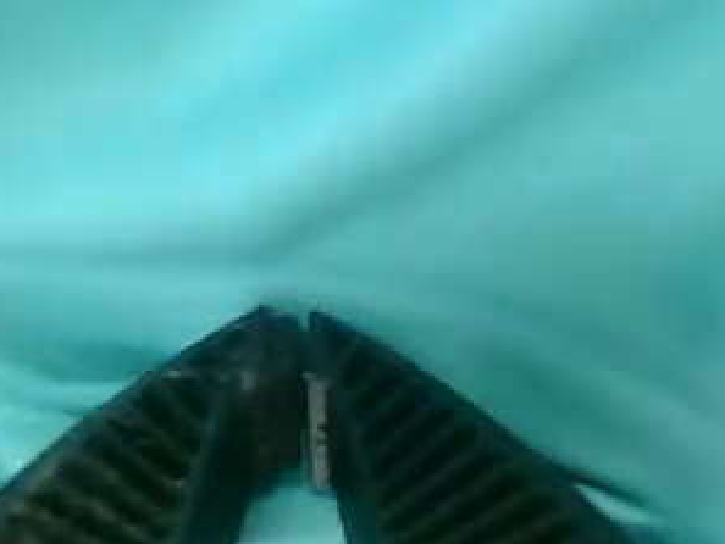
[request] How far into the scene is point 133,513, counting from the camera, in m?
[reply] about 0.099 m
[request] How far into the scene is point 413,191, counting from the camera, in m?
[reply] about 0.123 m
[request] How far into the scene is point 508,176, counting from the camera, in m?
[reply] about 0.122 m
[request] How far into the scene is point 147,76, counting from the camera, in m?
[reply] about 0.121 m
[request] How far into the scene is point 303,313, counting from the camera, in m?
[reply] about 0.132 m
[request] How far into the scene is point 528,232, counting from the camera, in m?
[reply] about 0.125 m
